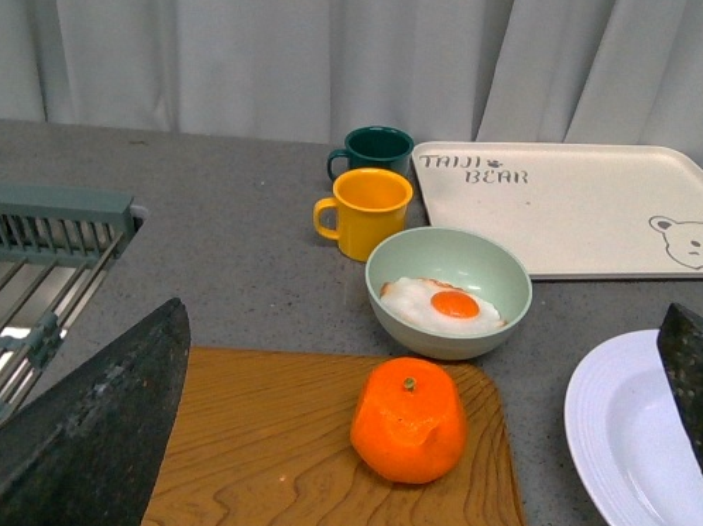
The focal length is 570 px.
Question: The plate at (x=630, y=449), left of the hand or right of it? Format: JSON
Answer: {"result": "right"}

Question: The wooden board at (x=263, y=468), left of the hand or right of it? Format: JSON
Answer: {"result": "left"}

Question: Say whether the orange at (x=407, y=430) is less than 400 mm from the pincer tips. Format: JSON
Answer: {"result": true}

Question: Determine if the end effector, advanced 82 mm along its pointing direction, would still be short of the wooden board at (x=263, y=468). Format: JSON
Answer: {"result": true}

